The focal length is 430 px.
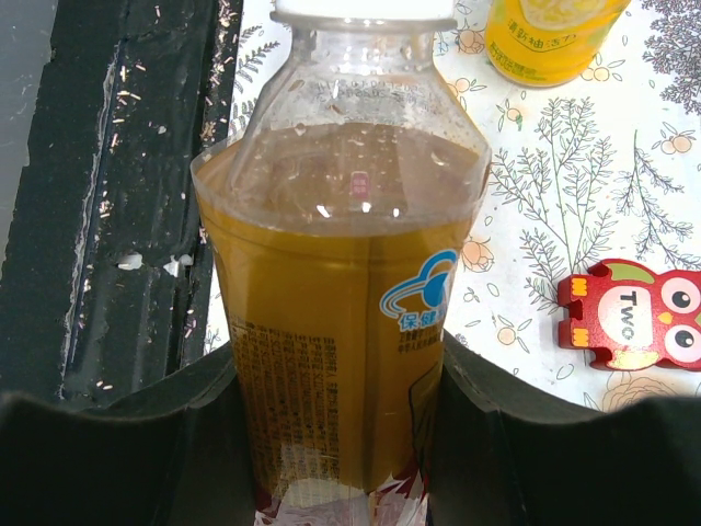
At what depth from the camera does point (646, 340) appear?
203 mm

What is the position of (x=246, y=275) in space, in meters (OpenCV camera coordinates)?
(-0.018, 0.001, 0.075)

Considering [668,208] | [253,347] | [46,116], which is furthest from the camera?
[46,116]

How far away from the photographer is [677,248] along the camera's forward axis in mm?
229

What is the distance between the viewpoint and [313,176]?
0.069 metres

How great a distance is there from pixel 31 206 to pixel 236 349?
27.3cm

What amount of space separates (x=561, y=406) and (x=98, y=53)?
363 mm

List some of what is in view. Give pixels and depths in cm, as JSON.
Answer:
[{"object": "bottle", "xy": [340, 296], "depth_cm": 7.1}]

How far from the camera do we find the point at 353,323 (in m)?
0.074

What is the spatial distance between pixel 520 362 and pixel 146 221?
238mm

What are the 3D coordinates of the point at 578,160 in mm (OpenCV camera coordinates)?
(131, -62, 246)

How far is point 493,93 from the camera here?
261mm

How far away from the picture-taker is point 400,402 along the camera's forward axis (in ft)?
0.286

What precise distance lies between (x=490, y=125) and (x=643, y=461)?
25.0 cm

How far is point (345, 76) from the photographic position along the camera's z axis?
7.0 cm

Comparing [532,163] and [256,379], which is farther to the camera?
[532,163]

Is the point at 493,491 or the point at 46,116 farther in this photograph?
the point at 46,116

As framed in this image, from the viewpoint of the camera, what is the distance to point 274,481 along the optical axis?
10.2 cm
